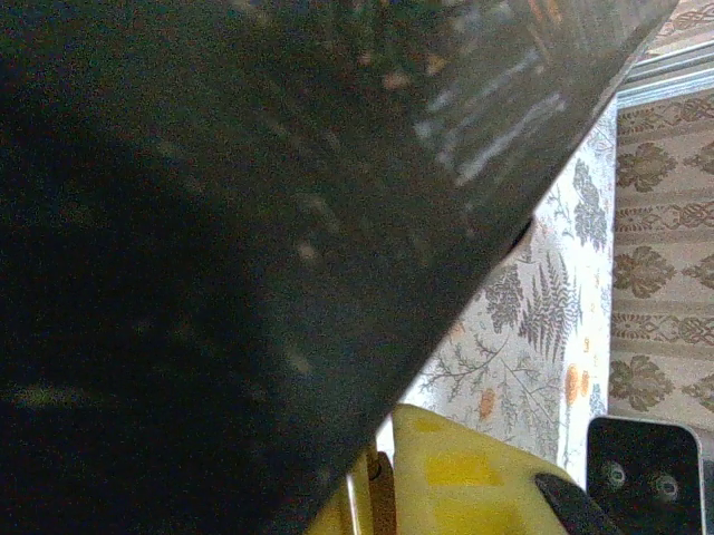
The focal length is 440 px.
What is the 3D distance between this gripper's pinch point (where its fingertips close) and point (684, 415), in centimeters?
57.3

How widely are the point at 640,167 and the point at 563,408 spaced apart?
0.373 m

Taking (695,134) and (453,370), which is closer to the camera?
(453,370)

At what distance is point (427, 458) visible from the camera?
0.070 m

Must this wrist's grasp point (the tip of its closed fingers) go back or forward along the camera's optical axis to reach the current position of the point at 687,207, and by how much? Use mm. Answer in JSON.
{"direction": "forward", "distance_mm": 443}

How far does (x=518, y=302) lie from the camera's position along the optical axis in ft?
1.073

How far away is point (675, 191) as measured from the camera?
0.548 meters

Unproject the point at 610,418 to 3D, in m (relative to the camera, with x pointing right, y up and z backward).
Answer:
(0.097, -0.058, -0.167)

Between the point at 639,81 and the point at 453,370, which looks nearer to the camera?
the point at 453,370

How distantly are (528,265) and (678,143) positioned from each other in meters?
0.387

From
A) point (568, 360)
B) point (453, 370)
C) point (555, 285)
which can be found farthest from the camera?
point (568, 360)

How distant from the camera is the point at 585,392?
17.52 inches

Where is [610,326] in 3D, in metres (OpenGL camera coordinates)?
(0.331, -0.077, -0.571)

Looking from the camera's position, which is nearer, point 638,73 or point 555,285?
point 555,285

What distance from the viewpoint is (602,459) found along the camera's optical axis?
166 mm

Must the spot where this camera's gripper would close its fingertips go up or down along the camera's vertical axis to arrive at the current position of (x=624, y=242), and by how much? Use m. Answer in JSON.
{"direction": "up", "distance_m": 0.069}

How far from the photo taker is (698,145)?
21.28 inches

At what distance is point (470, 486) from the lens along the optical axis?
0.206ft

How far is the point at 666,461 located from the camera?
0.495ft

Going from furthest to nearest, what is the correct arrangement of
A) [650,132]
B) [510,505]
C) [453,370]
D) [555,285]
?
1. [650,132]
2. [555,285]
3. [453,370]
4. [510,505]

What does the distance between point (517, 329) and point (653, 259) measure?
1.144 feet

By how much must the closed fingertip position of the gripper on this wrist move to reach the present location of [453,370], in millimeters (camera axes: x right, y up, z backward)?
(53, -27, -165)

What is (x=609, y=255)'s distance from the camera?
520mm

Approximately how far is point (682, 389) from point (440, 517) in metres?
0.596

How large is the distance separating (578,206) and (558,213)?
61 millimetres

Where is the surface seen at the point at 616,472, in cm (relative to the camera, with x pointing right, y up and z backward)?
(9.6, -7.7, -16.2)
